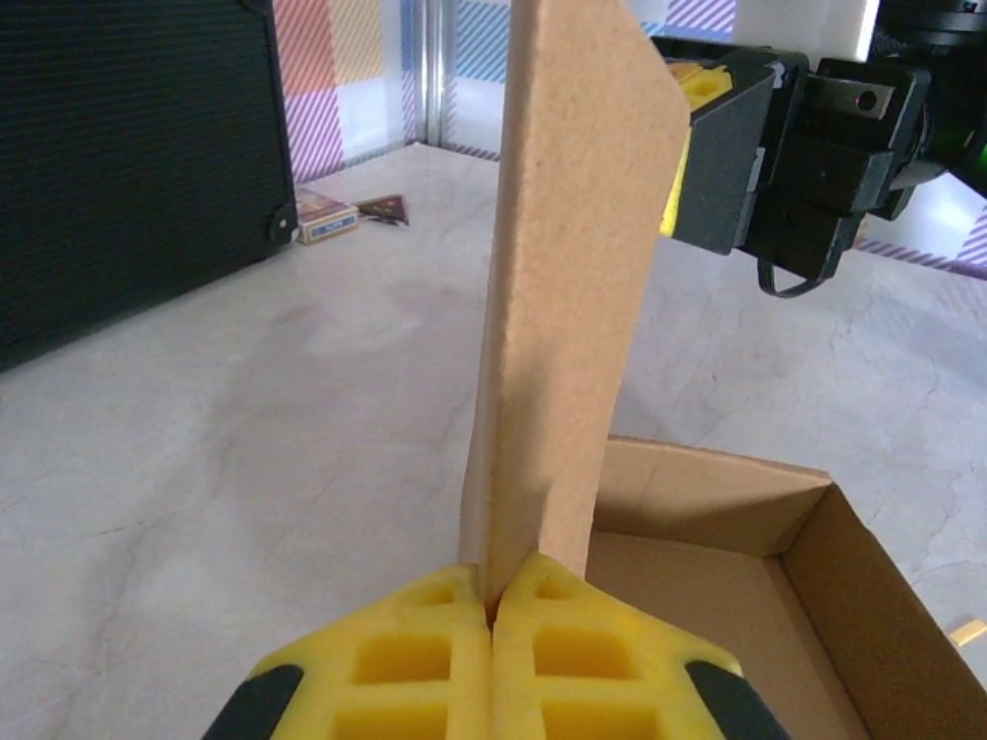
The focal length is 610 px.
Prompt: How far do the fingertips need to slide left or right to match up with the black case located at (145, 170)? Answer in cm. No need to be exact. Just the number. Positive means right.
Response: -21

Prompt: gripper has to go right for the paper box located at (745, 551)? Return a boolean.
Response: true

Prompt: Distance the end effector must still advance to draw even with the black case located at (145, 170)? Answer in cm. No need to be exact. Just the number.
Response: 32

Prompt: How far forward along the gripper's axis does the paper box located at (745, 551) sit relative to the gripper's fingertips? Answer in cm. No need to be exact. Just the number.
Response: 14

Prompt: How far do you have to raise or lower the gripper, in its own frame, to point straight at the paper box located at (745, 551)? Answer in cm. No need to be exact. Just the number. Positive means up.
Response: -12

